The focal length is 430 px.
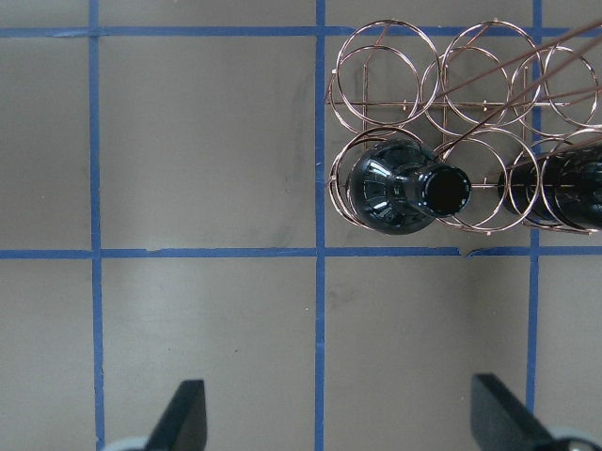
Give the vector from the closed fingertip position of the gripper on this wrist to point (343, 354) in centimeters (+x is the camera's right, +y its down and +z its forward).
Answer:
(3.1, 8.7, 32.5)

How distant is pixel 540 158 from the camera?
38.5 cm

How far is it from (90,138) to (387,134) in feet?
1.049

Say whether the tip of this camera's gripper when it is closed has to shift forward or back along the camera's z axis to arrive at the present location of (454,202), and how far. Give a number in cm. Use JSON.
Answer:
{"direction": "forward", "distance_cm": 6.4}

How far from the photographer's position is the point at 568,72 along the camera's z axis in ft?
1.557

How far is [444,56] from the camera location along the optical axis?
1.393 feet

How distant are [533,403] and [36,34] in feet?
2.240

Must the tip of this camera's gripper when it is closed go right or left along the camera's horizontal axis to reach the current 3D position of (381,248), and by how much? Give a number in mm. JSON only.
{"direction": "right", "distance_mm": 72}

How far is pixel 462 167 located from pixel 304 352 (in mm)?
269

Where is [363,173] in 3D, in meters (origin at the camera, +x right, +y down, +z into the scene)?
(0.042, -0.036, 0.317)

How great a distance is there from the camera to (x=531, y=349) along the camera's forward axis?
0.488 metres

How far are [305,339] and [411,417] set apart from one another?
0.150 metres

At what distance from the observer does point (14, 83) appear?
464mm

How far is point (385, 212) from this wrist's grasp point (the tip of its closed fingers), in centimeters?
16.6

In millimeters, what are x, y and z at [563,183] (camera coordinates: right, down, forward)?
(204, -31, 344)

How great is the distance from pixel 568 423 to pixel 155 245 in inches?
19.96

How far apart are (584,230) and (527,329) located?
6.77 inches

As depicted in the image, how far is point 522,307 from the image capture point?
1.591ft

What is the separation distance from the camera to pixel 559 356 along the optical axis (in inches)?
19.22

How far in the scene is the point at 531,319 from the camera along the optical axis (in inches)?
19.13

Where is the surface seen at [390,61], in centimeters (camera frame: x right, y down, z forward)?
(9.1, -17.5, 47.0)

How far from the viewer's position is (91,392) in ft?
1.584
